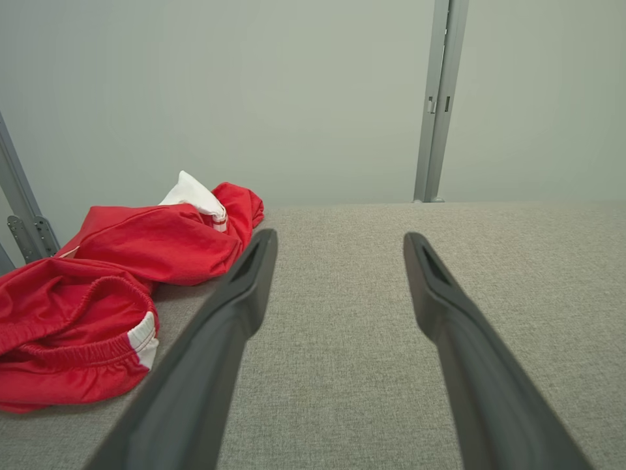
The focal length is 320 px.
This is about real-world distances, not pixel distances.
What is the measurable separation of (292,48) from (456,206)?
0.429 metres

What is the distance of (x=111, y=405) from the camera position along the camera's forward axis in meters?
0.218

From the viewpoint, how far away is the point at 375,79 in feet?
2.128

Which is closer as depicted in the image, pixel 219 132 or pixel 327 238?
pixel 327 238

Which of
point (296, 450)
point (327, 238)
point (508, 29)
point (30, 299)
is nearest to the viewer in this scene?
point (296, 450)

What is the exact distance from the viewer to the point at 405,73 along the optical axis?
2.126 feet

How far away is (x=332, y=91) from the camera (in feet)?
2.131

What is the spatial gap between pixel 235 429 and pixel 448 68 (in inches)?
28.70

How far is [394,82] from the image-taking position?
0.655 meters

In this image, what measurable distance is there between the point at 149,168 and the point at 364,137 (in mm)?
471

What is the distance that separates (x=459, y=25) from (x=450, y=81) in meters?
0.106

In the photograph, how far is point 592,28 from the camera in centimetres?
58.9

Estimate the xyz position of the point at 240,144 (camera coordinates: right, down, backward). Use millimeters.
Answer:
(-153, -193, -678)

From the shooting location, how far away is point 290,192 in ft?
2.468

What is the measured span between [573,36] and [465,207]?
51.2 centimetres

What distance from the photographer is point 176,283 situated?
297mm

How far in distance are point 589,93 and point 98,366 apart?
0.972m

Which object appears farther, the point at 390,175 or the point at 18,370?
the point at 390,175

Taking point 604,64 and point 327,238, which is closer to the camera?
point 327,238

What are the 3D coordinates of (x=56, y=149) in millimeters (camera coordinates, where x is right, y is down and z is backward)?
(-517, -173, -642)

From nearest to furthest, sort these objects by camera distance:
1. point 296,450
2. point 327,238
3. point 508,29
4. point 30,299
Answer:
point 296,450 → point 30,299 → point 327,238 → point 508,29

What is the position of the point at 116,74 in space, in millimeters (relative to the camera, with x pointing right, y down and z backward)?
(-362, -295, -580)

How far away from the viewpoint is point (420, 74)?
0.652 metres
